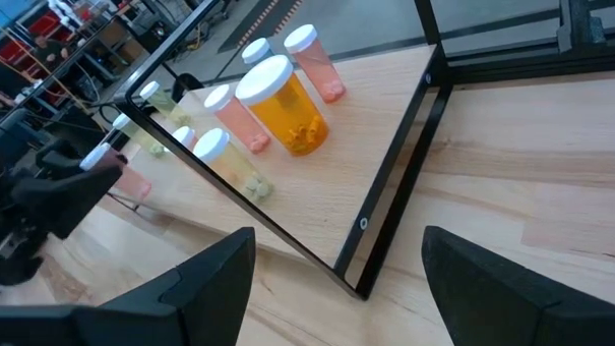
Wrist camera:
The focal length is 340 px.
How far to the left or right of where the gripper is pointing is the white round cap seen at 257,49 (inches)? The lateral shift required before the jaws line up with the white round cap seen at 257,49 is 1.8 inches to the left.
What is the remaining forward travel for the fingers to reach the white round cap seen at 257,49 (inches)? The gripper's remaining advance to be level with the white round cap seen at 257,49 is 7.1 inches.
